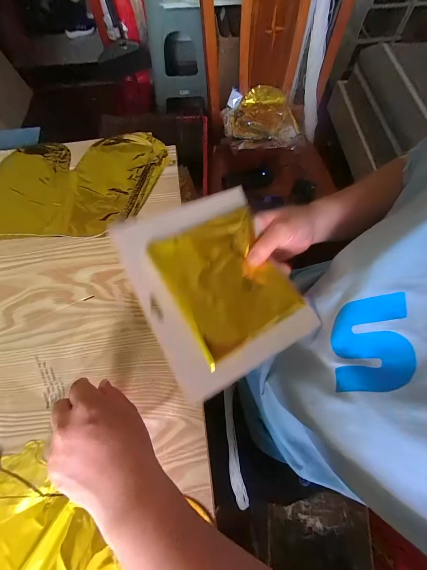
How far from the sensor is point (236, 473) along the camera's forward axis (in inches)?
17.41

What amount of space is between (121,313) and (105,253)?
10.2 cm

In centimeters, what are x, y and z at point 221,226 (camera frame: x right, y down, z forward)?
(0.9, -6.9, 28.8)

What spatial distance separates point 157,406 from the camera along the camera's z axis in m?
0.298

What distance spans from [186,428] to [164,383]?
57 mm

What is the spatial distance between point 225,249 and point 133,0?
1824mm

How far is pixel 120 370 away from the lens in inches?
12.37

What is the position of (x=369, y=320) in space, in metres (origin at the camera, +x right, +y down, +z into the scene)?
(0.128, 0.029, 0.201)

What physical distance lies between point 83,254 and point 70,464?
27.7 centimetres

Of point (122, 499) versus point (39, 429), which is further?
point (39, 429)

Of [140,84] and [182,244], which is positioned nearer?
[182,244]

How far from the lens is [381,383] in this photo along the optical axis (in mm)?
181

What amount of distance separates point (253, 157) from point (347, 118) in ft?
4.145

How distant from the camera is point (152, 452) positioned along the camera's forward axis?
0.213 m

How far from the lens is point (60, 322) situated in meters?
0.339

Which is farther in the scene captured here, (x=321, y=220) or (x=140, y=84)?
(x=140, y=84)

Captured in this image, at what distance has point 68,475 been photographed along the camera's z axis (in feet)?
0.624

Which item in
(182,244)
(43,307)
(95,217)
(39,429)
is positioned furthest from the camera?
(95,217)

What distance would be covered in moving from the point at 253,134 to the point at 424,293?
2.664 ft

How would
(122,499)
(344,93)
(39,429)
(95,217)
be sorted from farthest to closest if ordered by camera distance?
1. (344,93)
2. (95,217)
3. (39,429)
4. (122,499)

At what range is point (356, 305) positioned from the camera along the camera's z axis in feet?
0.687

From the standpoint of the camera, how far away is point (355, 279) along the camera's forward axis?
218 millimetres

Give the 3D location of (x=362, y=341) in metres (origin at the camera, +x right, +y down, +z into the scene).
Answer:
(0.124, 0.047, 0.204)
